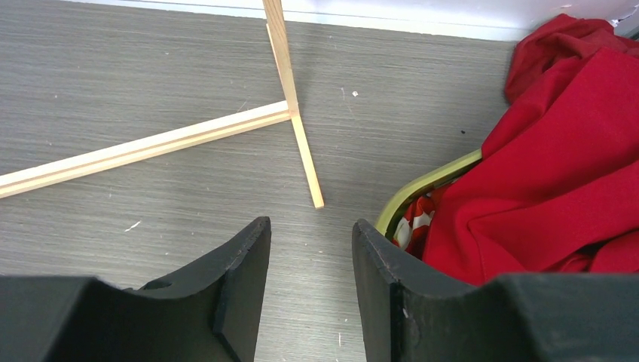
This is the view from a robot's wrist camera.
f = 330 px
Depth of the surface at (619,230) from the viewer in cm? Reply in plain English.
=> The image puts the surface at (619,230) at a depth of 24.4 centimetres.
Please estimate how far the surface at (152,194) lies from the surface at (539,235). Answer in cm. Reply in plain English.
=> Between the surface at (152,194) and the surface at (539,235), the distance is 44.2 centimetres.
Let me know the depth of the surface at (152,194). Answer in cm. Reply in plain English.
=> The range from the camera to the surface at (152,194) is 44.6 centimetres.
Is distance camera to the surface at (383,311) smaller than 18 centimetres? (Y/N)
=> Y
From the camera, how far is the surface at (616,258) in cm? Reply in plain English.
=> The camera is separated from the surface at (616,258) by 24.1 centimetres.
i need the depth for the surface at (171,62)
Answer in cm. Reply in plain English.
=> The range from the camera to the surface at (171,62) is 47.9 centimetres.
The surface at (539,235) vs the surface at (69,23), which is nearer the lens? Reply in plain English.
=> Between the surface at (539,235) and the surface at (69,23), the one closer to the camera is the surface at (539,235).
